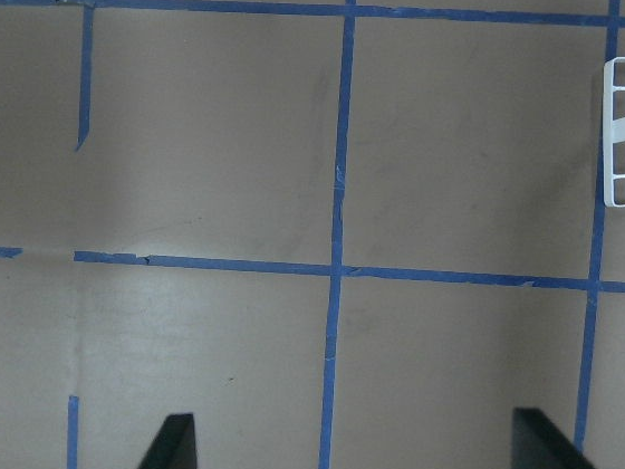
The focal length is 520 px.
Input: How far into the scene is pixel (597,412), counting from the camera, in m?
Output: That's 0.487 metres.
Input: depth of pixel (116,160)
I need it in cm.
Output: That's 49.1 centimetres.
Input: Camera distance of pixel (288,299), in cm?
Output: Roughly 49.2 centimetres.
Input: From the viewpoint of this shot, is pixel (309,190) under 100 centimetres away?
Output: Yes.
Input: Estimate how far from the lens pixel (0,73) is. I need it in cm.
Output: Somewhere near 49.0 centimetres.
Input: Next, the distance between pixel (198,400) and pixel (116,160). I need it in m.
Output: approx 0.242 metres
